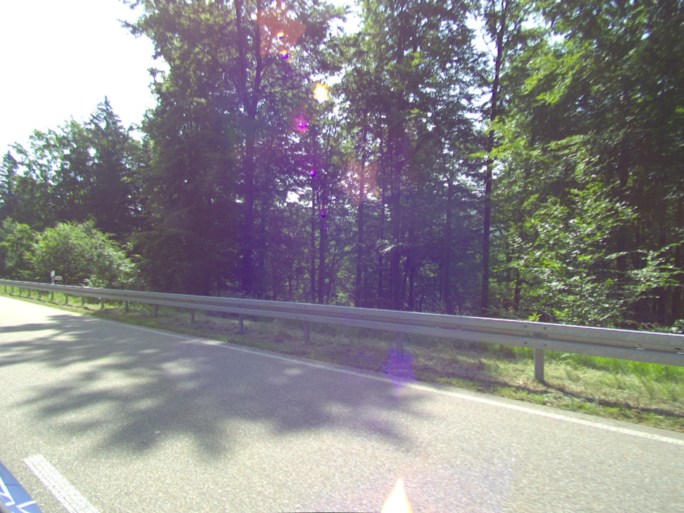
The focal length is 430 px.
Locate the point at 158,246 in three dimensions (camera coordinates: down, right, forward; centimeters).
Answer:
(-67, -1259, 2887)

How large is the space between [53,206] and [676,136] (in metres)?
73.0

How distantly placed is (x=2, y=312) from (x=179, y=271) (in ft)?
41.4

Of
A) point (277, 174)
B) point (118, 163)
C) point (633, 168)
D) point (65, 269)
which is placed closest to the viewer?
point (633, 168)

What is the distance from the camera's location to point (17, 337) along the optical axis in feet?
29.5

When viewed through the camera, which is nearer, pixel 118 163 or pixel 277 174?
pixel 277 174

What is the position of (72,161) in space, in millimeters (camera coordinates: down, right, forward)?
(-13779, -40201, 62486)

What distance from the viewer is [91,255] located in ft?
115

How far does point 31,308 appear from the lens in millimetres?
16118

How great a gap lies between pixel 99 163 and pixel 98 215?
318 inches

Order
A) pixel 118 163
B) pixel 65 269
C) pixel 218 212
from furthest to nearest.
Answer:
1. pixel 118 163
2. pixel 65 269
3. pixel 218 212

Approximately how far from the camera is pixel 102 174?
58348mm

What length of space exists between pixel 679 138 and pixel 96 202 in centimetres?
6381

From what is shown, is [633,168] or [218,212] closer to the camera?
[633,168]

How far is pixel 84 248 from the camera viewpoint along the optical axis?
3384 centimetres

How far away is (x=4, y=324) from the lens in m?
11.1

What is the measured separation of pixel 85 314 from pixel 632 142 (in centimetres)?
1719

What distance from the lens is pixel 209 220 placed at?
1267 inches

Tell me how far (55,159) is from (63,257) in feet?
127

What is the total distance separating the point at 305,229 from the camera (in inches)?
2080

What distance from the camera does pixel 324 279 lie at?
44853 mm

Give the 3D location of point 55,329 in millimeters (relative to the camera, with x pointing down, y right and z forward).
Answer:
(1729, -6971, 10168)

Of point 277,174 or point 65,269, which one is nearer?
point 277,174
